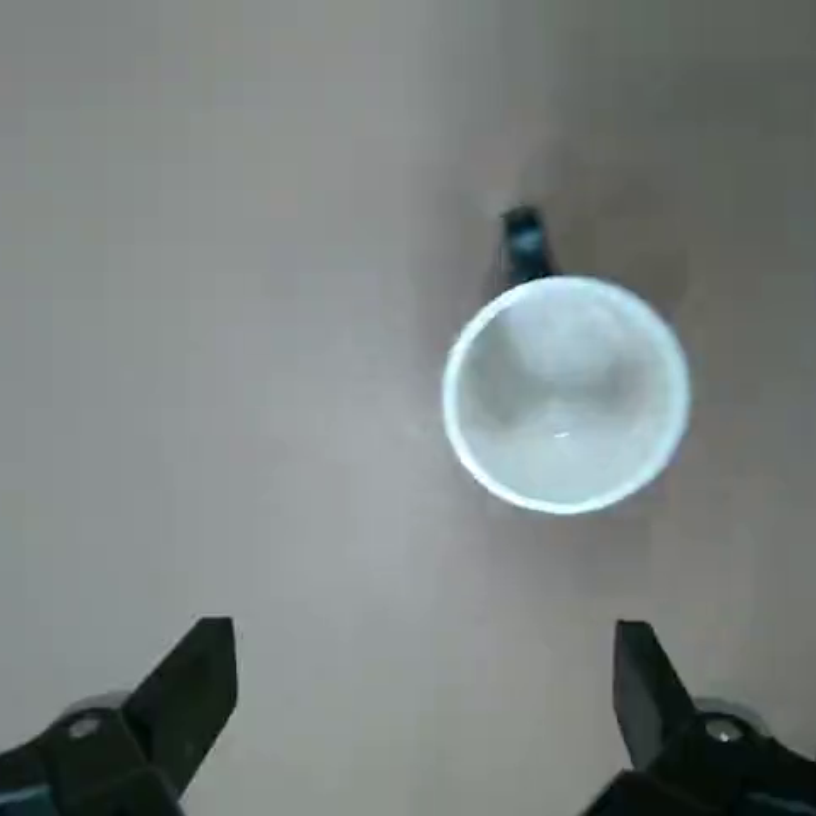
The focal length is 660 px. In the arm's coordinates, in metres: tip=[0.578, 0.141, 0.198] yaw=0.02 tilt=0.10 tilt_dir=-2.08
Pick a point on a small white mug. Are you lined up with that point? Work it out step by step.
Small white mug: pixel (565, 381)
Spot straight below the gripper: (473, 433)
Offset right in the picture: about 0.048 m
Offset up in the picture: about 0.028 m
Picture right, in the arm's axes = (cos(yaw), sin(yaw)) = (cos(0.02), sin(0.02)) = (1.000, 0.020)
Picture up, in the arm's axes = (-sin(yaw), cos(yaw)) = (-0.020, 1.000)
Move = offset right * picture right + offset up * picture up = 0.048 * (1.000, 0.020) + 0.028 * (-0.020, 1.000) = (0.047, 0.029) m
Goal = tip + move = (0.578, 0.141) + (0.047, 0.029) = (0.625, 0.170) m
Length of the move = sqrt(0.047^2 + 0.029^2) = 0.055 m
Lined up (within 0.02 m)? 0.055 >= 0.02, so no
